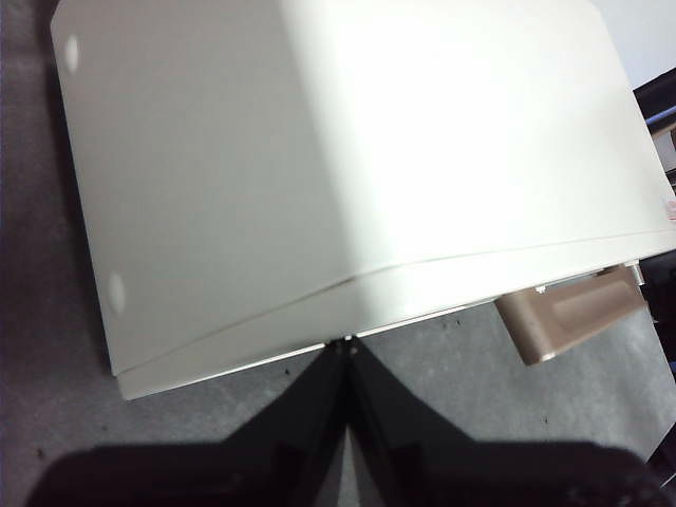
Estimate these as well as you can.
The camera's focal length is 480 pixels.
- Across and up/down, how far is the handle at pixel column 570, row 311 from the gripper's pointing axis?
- Right by 0.091 meters, then down by 0.020 meters.
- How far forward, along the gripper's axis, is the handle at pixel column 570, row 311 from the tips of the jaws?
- About 0.072 meters.
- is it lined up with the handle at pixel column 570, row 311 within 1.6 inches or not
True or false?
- false
